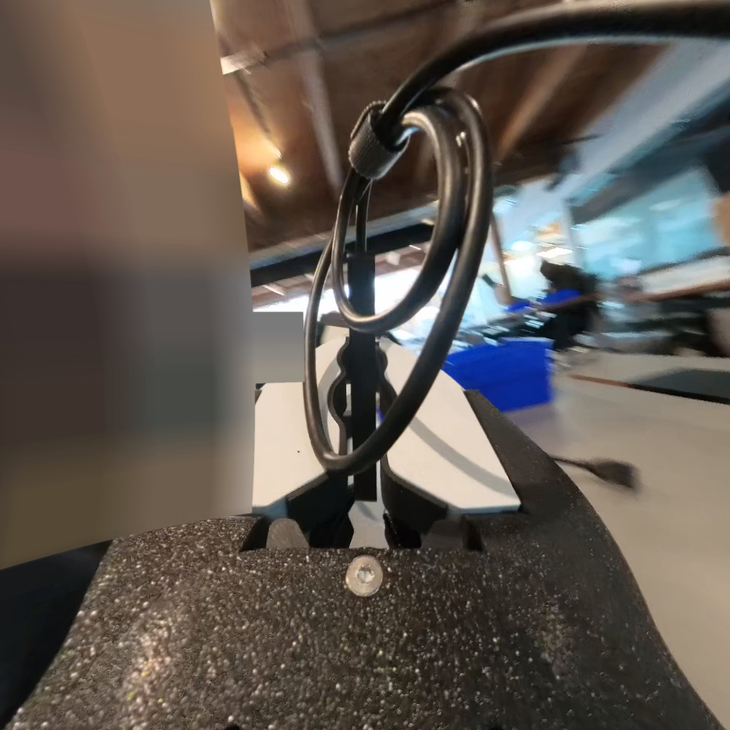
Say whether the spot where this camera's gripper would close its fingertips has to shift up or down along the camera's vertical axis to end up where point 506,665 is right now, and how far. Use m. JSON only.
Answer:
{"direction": "down", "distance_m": 0.049}

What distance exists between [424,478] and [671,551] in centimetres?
22.3

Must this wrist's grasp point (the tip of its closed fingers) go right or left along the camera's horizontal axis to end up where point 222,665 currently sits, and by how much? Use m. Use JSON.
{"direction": "left", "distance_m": 0.018}

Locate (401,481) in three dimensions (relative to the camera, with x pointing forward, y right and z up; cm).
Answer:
(6.8, 0.8, -2.6)

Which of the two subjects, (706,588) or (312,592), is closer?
(312,592)

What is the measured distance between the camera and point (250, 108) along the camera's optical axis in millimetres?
3055

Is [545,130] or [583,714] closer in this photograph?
[583,714]

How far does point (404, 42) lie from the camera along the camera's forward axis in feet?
9.078

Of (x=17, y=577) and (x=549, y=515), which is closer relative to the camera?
(x=549, y=515)

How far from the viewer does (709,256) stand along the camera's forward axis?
3466mm

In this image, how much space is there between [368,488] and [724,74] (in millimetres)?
5169

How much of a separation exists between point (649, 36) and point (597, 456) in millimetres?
357

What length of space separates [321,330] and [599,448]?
31.0 centimetres

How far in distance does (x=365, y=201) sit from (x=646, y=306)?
5.226 metres

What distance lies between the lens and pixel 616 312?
4.330 metres

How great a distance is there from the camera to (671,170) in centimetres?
364.0

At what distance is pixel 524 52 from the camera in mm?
3231

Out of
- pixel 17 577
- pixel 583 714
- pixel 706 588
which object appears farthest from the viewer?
pixel 17 577

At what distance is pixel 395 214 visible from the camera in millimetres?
4861

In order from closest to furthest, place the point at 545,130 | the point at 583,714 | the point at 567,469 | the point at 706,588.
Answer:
the point at 583,714 → the point at 706,588 → the point at 567,469 → the point at 545,130

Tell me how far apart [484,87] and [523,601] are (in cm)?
497.5

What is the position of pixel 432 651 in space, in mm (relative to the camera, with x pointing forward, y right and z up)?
(41, 9, -38)

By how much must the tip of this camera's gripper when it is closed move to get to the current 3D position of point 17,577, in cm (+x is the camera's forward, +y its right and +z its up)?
(4.3, -21.1, -13.9)

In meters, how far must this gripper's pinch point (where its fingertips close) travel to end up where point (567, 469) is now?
0.272

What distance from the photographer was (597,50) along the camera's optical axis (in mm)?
3426

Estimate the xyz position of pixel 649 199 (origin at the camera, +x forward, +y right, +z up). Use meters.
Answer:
(3.953, 3.678, 2.142)

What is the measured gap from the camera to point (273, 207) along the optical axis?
4.783m
